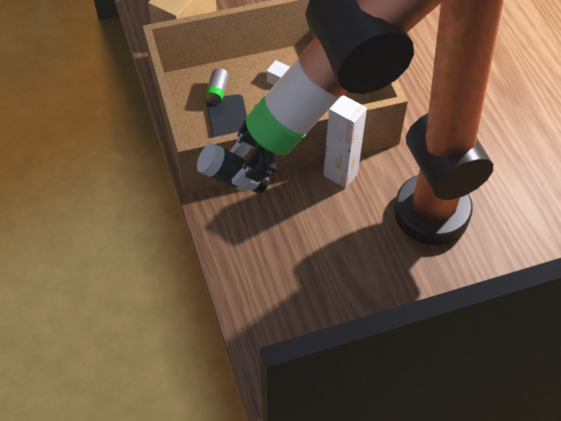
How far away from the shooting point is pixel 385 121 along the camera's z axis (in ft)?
4.796

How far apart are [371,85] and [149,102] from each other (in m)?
0.667

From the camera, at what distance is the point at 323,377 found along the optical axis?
2.699 feet

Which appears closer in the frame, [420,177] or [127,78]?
[420,177]

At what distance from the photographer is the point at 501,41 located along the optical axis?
1.678 metres

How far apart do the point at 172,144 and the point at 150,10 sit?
0.297 m

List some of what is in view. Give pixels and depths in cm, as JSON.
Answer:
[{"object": "battery", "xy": [217, 86], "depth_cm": 154.8}, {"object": "bottle", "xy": [226, 168], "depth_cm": 111.5}]

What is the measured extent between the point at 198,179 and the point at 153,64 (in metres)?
0.226

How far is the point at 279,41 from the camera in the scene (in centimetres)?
164.0

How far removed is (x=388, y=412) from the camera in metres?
0.984

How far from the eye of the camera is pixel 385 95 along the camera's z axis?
4.924 ft

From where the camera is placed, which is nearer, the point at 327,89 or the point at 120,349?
the point at 327,89

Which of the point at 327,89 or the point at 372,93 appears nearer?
the point at 327,89

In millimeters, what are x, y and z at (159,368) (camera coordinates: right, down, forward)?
(-313, 409, 2176)

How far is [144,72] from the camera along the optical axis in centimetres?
162.5

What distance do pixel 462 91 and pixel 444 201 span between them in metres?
0.269

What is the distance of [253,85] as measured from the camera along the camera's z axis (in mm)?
1604

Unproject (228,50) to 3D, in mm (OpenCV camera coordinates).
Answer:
(-99, -309, 1621)
